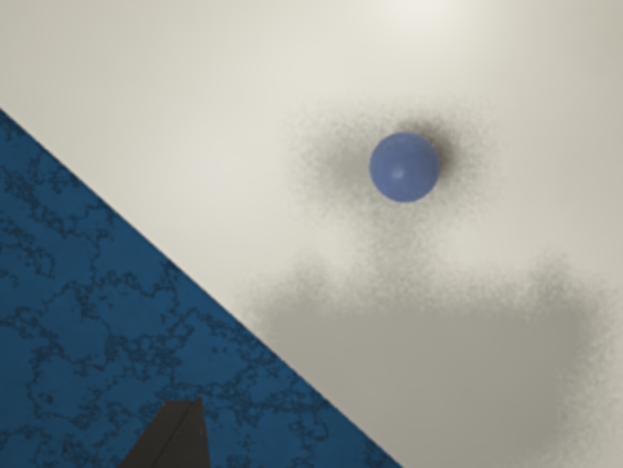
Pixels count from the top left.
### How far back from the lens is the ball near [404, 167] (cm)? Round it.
28cm

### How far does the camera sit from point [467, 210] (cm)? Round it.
32cm

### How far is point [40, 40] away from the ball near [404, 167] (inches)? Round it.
8in

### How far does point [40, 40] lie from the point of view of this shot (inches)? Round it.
13in

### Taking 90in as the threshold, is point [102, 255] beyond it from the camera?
no

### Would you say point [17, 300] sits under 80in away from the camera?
yes

